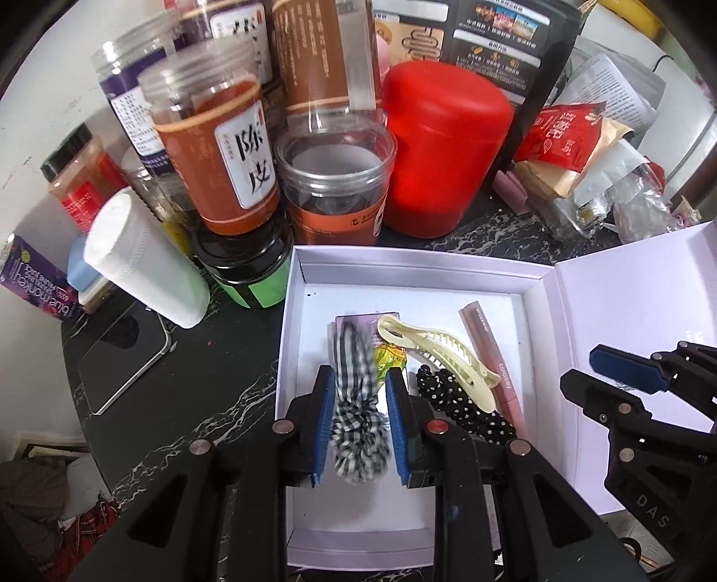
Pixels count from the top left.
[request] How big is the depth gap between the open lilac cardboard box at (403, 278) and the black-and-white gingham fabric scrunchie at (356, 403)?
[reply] 4.5cm.
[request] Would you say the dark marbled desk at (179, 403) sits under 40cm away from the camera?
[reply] Yes.
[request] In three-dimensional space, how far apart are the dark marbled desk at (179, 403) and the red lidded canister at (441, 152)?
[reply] 28.9cm.
